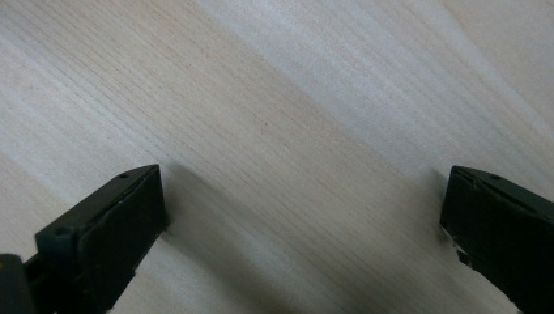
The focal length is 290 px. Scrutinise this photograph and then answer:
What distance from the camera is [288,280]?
0.096m

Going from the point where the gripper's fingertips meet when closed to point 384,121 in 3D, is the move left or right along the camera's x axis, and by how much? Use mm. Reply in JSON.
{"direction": "right", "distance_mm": 28}

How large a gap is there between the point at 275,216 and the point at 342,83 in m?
0.050

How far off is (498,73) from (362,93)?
4.6 cm

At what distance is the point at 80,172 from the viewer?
0.097 meters

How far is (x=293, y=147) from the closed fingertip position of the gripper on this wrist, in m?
0.020

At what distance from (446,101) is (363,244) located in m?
0.055

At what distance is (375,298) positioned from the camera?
0.096m

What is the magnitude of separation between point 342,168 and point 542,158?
2.65 inches

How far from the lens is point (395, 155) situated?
95 millimetres

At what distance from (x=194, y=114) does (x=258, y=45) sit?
32 millimetres

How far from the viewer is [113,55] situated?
0.315 ft

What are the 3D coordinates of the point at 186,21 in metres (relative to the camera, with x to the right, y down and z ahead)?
(-0.031, -0.046, 0.096)

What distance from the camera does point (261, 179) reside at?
9.6 cm

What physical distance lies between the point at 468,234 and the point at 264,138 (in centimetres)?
6.5

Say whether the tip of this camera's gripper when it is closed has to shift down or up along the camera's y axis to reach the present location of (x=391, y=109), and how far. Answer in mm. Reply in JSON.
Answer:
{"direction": "up", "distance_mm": 22}

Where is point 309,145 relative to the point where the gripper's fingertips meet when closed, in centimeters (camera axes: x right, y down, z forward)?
(0.2, -1.0, -1.7)

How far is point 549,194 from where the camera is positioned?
94 millimetres

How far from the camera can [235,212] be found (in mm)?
96

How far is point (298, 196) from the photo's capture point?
0.315ft

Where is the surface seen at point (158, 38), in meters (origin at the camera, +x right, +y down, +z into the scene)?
(-0.040, -0.040, 0.096)

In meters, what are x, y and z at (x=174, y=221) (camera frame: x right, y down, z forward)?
(-0.035, 0.022, 0.097)
